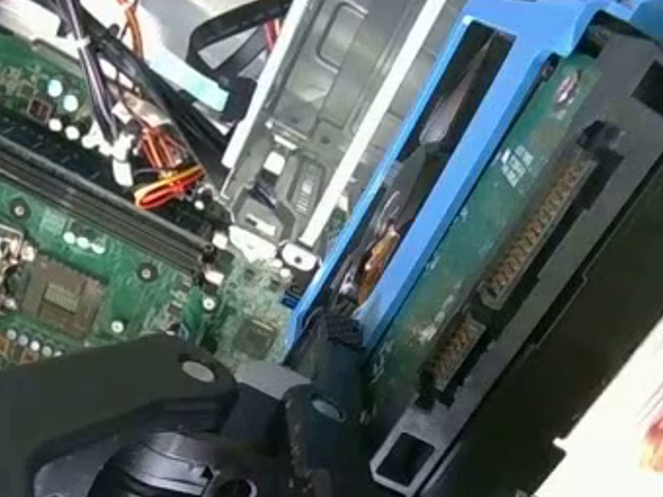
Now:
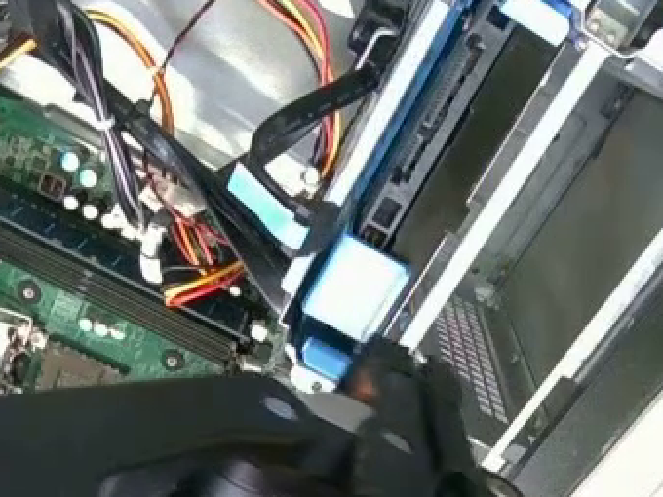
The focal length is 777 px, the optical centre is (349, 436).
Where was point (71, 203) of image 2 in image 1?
[55, 125]
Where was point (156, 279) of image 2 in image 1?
[128, 182]
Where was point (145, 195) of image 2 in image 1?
[117, 109]
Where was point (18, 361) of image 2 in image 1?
[10, 273]
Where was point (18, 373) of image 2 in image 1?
[10, 284]
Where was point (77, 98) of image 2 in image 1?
[60, 31]
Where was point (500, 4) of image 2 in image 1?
out of view
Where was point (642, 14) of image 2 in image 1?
out of view
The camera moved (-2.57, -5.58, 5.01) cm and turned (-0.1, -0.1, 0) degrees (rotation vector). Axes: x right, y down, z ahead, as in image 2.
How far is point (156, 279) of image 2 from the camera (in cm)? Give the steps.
Same point in image 1: (128, 182)
Lens distortion: small
With the camera's turn undone = (128, 182) rotated by (0.1, 0.1, 0) degrees = (129, 181)
Shift in y = 181 - 279 = -98 px
Pixels from centre = 181 - 436 = -255 px
Depth = (focal length * move down - pixels from centre * move ahead) / shift = (777 * (-5.58) - (-255) * 5.01) / (-98) = (-4335.66 - (-1277.55)) / (-98) = -3058.11 / (-98) = 31.2 cm
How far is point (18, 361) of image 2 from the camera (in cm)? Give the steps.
Same point in image 1: (10, 273)
Lens distortion: small
With the camera's turn undone = (10, 273) rotated by (0.1, 0.1, 0) degrees = (11, 272)
Shift in y = 272 - 361 = -89 px
Pixels from centre = 272 - 436 = -164 px
Depth = (focal length * move down - pixels from centre * move ahead) / shift = (777 * (-5.58) - (-164) * 5.01) / (-89) = (-4335.66 - (-821.64)) / (-89) = -3514.02 / (-89) = 39.5 cm
